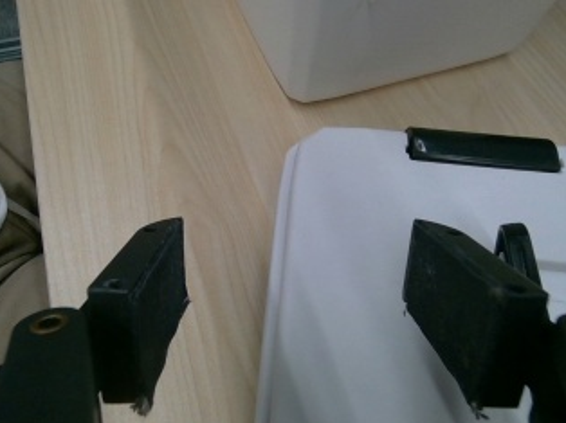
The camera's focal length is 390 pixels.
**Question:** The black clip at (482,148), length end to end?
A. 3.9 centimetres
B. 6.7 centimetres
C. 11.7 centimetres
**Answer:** B. 6.7 centimetres

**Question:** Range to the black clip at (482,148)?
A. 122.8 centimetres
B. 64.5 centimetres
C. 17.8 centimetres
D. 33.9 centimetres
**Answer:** C. 17.8 centimetres

